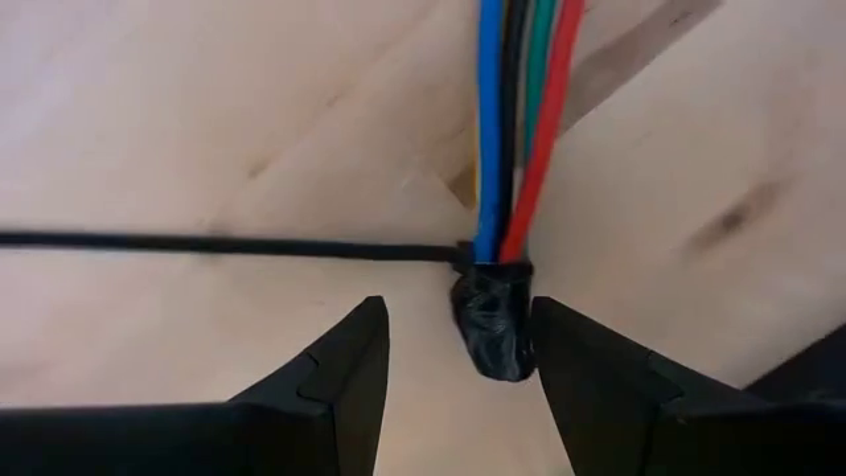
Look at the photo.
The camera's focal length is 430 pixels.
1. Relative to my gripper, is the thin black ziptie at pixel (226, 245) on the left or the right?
left
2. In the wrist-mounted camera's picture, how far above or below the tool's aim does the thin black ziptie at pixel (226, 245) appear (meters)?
0.015 m up
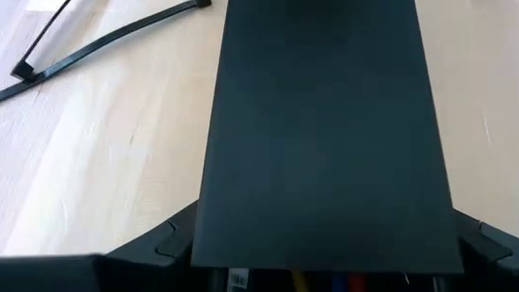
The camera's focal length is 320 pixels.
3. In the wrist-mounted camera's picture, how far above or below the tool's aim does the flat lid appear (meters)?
0.037 m up
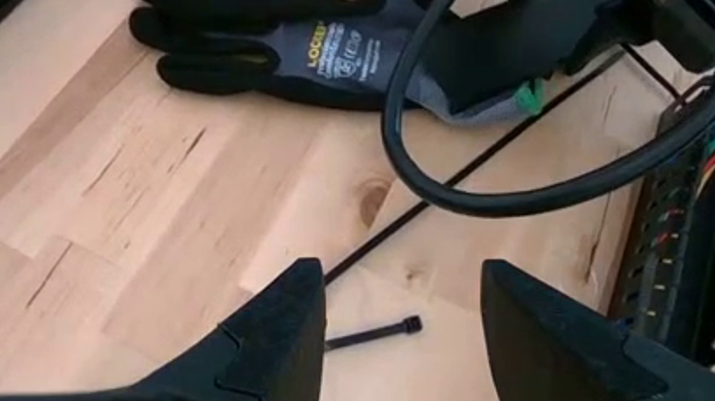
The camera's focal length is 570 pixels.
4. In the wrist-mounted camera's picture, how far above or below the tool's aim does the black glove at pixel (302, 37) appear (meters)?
0.028 m up
